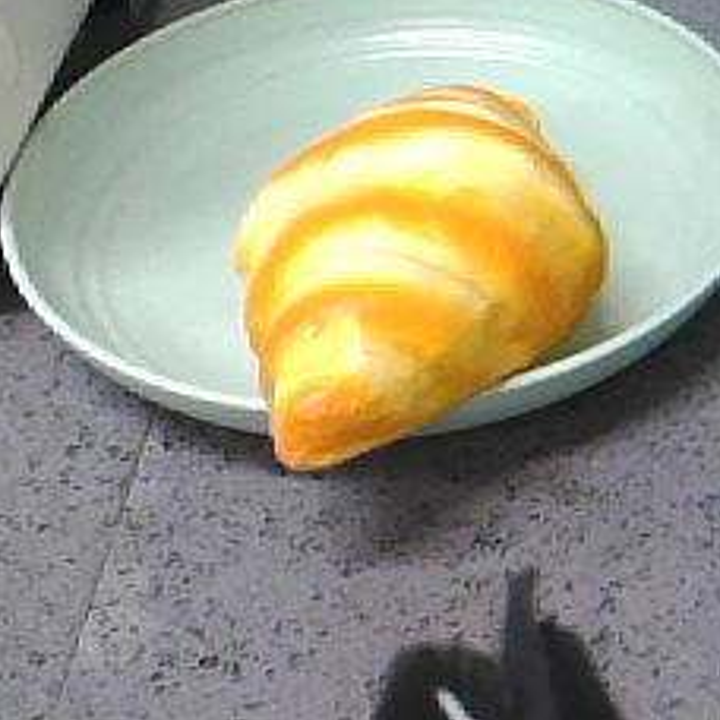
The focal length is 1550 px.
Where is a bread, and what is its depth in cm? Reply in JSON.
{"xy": [421, 254], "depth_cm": 31.4}
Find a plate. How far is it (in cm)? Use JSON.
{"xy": [140, 168], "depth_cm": 43.4}
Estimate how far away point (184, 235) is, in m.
0.419
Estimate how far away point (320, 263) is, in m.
0.315
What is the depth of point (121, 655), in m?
0.319
